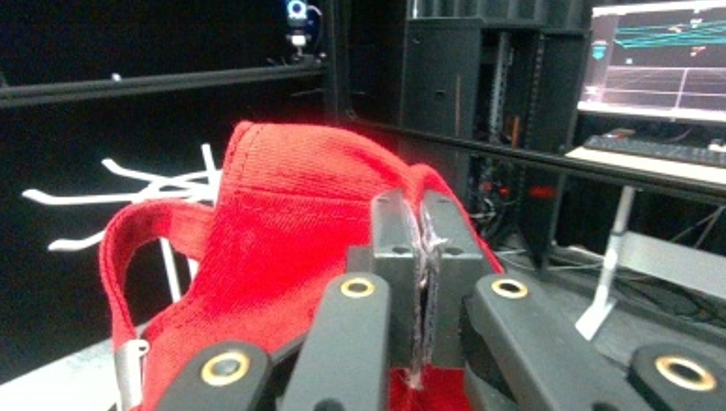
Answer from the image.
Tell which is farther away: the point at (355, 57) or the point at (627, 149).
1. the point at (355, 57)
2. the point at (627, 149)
1
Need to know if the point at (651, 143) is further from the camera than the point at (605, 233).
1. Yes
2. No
2
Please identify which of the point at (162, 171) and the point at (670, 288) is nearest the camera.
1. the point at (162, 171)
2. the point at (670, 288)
1
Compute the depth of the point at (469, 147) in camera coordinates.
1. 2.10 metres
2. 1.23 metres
2
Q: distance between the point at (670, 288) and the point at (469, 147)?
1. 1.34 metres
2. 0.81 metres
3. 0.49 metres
1
